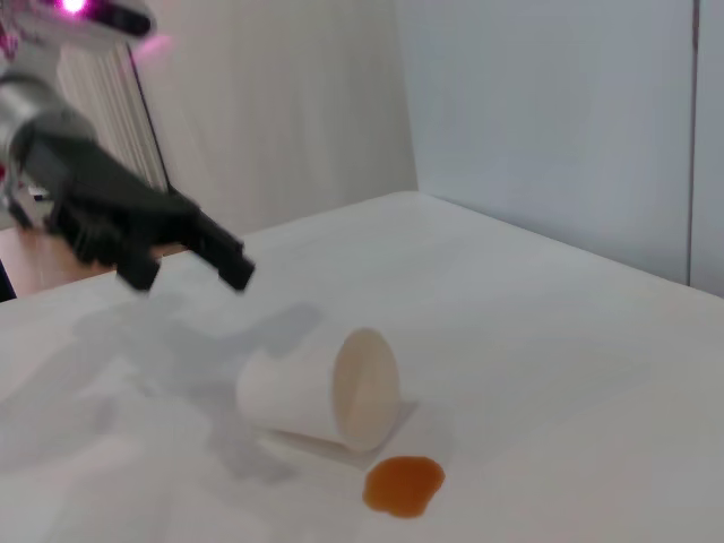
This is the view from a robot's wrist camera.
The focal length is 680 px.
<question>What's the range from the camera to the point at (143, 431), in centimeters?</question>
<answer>That's 45.3 centimeters.</answer>
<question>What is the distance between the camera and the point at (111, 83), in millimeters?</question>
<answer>Around 3182 millimeters.</answer>
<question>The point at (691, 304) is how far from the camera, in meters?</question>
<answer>Roughly 0.495 meters from the viewpoint.</answer>
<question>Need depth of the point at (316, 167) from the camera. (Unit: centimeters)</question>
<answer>Close to 149.2 centimeters.</answer>
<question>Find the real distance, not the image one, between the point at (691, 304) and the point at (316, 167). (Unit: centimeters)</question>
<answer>About 108.6 centimeters apart.</answer>
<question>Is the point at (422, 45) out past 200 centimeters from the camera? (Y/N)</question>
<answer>N</answer>
